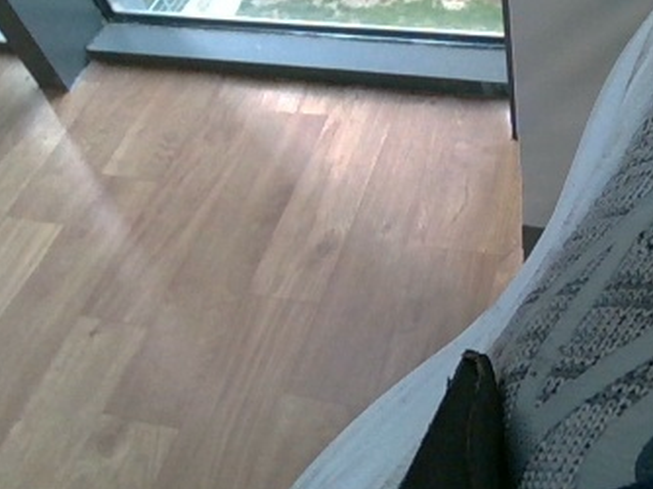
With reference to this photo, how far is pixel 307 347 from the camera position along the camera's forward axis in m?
1.059

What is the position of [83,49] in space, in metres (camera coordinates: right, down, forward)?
(-0.477, -0.387, 1.599)

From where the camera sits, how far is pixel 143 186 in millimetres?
1346

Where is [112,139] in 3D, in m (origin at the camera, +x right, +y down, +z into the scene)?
(-0.377, -0.188, 1.444)

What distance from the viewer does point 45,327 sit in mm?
1207

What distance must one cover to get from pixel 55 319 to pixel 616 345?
3.970ft

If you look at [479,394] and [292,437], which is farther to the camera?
[292,437]

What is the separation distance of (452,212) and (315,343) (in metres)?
0.278

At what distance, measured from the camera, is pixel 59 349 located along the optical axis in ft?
3.852

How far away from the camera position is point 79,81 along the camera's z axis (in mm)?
1589

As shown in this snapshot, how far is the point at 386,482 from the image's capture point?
110 mm

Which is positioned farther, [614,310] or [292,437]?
[292,437]

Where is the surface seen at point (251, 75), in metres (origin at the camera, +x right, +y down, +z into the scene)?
(-0.136, -0.314, 1.463)

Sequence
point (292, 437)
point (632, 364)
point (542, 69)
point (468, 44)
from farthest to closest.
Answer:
point (468, 44)
point (292, 437)
point (542, 69)
point (632, 364)

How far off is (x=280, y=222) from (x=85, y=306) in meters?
0.311

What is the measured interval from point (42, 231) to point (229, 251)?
346mm

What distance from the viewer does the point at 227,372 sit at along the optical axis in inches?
42.13

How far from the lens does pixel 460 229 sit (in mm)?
1113

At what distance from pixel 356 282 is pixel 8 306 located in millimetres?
542

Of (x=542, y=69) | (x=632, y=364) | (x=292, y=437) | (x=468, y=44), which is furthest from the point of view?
(x=468, y=44)

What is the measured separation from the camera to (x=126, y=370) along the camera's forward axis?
1.119 meters

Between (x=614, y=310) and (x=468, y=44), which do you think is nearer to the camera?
(x=614, y=310)

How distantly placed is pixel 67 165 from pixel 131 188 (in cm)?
15.9
